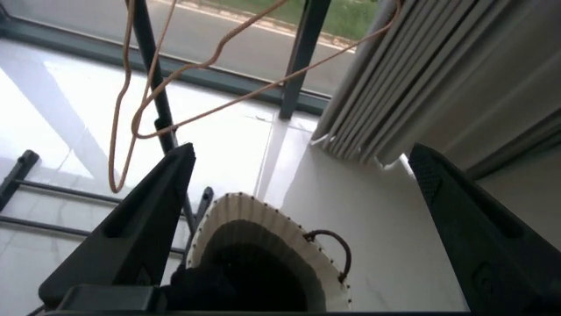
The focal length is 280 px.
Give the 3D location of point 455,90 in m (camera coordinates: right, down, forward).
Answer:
(0.652, -0.243, 1.024)

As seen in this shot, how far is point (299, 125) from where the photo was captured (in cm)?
143.8

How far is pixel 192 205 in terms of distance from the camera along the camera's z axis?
1171 millimetres

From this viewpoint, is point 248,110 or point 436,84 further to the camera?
point 248,110

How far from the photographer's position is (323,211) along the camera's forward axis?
1277mm

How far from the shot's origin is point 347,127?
1.279 meters

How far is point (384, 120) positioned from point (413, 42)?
388 millimetres

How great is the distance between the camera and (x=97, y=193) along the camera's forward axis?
3.692ft

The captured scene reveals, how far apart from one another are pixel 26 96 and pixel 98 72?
0.305 m

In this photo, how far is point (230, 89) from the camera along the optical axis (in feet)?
4.637

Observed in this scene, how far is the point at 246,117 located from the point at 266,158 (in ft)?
0.766

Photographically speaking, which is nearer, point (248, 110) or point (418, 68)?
point (418, 68)

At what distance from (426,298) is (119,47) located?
1833mm

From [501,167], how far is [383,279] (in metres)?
0.731

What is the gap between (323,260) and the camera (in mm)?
781

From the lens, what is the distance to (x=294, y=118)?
1448 mm

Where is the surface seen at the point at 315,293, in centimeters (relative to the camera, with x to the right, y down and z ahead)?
(12.1, 43.4, 90.0)

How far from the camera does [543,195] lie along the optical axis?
106.5 cm

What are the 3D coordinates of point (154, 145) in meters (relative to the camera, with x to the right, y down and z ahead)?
(-0.537, -0.053, 1.243)

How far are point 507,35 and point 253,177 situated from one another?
1.025 m
